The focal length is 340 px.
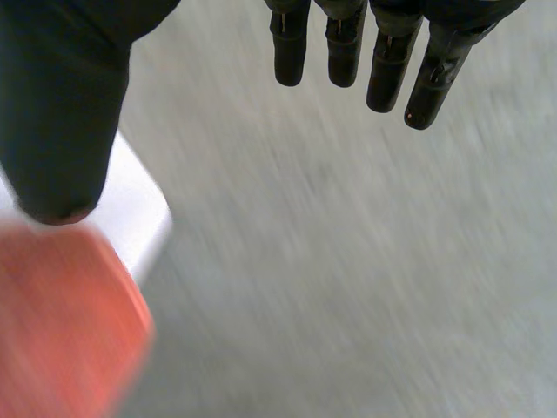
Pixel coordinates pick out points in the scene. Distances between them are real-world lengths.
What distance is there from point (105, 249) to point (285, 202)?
34.2cm

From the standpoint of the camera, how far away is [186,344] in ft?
2.692

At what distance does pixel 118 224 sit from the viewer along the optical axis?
465 millimetres

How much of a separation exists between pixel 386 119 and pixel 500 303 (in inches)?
19.11

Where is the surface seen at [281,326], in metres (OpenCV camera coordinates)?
(0.014, 0.272, 0.777)

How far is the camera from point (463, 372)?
828mm

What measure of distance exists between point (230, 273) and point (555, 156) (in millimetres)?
615

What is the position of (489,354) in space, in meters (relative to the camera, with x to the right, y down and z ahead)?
(0.500, 0.348, 0.793)

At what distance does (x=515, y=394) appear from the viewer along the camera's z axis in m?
0.859

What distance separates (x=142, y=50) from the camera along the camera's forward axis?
50.7 centimetres

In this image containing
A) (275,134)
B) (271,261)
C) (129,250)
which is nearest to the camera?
(129,250)

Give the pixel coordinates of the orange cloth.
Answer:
[61, 331]

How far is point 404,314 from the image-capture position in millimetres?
745

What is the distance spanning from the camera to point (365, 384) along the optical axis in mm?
868

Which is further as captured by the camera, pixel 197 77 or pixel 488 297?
pixel 488 297

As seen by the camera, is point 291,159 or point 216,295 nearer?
point 291,159

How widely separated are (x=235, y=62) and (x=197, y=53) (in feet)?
0.185

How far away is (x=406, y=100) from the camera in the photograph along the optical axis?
1.723ft
